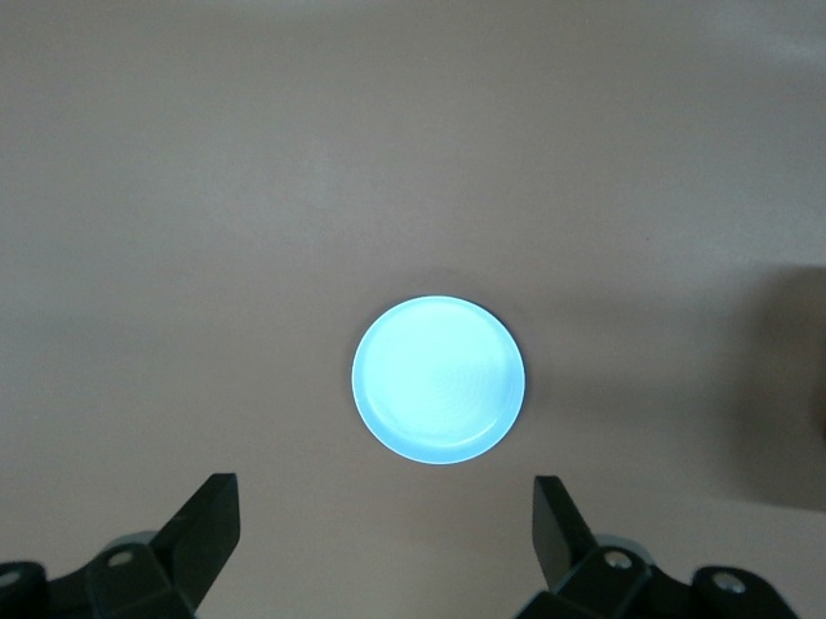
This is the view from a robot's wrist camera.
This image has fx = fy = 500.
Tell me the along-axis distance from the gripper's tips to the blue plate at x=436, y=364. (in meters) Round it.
0.38 m

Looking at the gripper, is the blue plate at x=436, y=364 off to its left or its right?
right

